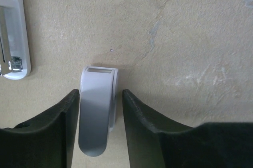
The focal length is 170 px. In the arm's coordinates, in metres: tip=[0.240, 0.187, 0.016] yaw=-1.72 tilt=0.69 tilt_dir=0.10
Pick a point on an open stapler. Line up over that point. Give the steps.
Open stapler: at (6, 28)
Going straight down, the gripper lands at: (100, 92)
Gap right in the picture ~ -0.072 m
Gap up in the picture ~ 0.054 m
Picture right, in the arm's axes = (cos(yaw), sin(yaw)) = (cos(-1.72), sin(-1.72)) = (-0.149, -0.989)
Picture up, in the arm's axes = (-sin(yaw), cos(yaw)) = (0.989, -0.149)
Move = gap right * picture right + gap up * picture up = -0.072 * (-0.149, -0.989) + 0.054 * (0.989, -0.149) = (0.064, 0.063) m
Target = tip + move = (0.240, 0.187) + (0.064, 0.063) = (0.304, 0.250) m
Distance to move = sqrt(0.064**2 + 0.063**2) = 0.090 m
Lined up before the move (within 0.02 m)? 0.090 >= 0.02, so no
